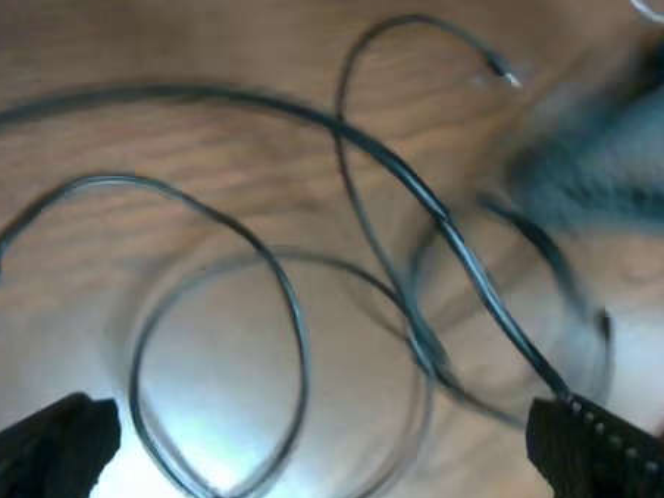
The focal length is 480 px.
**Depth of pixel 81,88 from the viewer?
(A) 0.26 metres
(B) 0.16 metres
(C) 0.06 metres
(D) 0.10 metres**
A

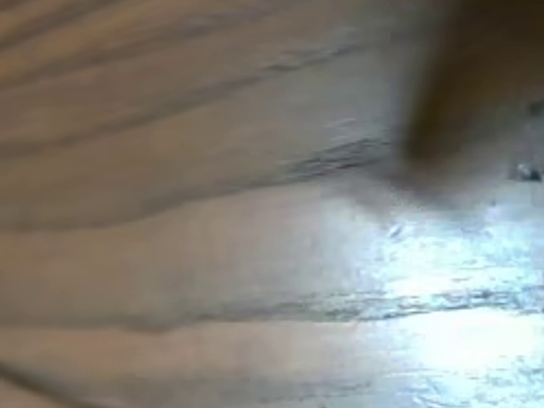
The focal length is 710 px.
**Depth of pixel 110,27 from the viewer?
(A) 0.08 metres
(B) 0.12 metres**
B

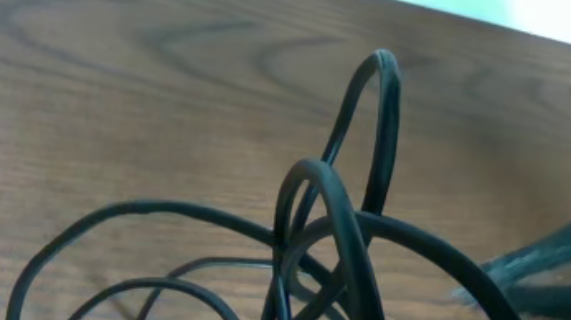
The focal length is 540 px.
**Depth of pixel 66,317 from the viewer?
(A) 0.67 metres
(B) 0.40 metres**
B

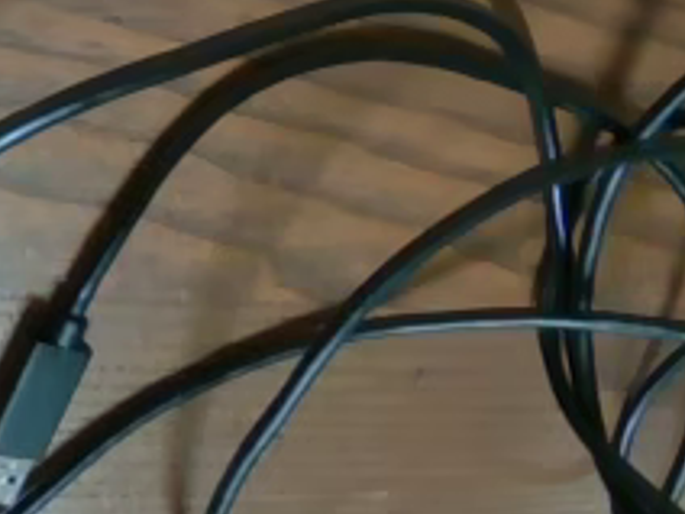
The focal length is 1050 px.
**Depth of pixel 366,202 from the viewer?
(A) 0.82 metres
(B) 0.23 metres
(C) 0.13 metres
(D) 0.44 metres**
B

